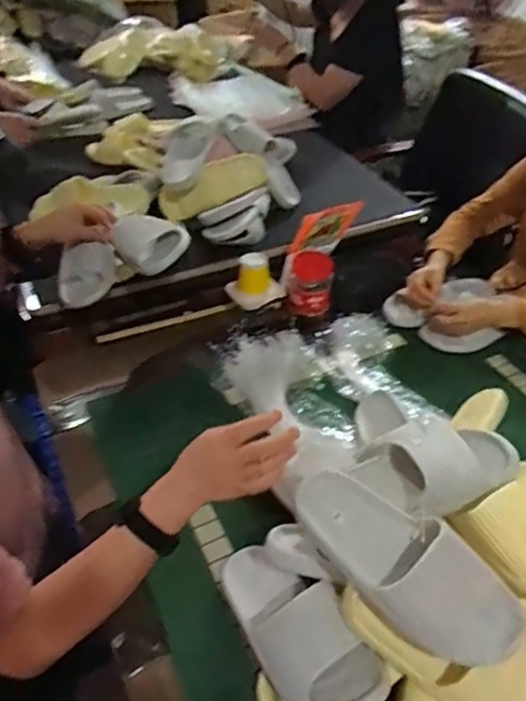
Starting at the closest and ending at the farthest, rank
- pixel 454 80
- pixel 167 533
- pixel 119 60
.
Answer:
pixel 167 533, pixel 454 80, pixel 119 60

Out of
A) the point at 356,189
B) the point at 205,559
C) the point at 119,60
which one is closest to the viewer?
the point at 205,559

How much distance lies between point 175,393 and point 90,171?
0.632 m

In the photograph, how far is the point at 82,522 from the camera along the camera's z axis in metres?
0.865

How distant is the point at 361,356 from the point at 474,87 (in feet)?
3.689

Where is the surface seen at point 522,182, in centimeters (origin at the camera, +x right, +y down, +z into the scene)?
(55.9, -36.1, 119.7)

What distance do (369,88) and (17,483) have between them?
158.0cm

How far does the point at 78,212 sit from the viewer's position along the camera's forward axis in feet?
3.221

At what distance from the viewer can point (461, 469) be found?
0.662 metres

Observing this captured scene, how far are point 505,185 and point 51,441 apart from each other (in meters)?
1.040

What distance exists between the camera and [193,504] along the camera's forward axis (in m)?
0.648

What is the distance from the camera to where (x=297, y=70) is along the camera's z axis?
1.744m

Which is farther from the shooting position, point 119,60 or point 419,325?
point 119,60

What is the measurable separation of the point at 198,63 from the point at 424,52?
1.283 m

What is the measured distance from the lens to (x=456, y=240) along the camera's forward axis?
1.222 metres

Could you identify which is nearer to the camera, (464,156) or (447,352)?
(447,352)

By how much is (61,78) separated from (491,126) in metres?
1.388

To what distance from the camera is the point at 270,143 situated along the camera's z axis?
1258 mm

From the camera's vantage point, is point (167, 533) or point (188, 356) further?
point (188, 356)

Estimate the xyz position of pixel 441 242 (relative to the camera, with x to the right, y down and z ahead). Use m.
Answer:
(0.394, -0.238, 1.241)

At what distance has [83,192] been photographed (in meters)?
1.146

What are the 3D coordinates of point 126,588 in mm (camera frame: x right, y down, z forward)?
(-145, 254, 638)

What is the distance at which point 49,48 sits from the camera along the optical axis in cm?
199.2
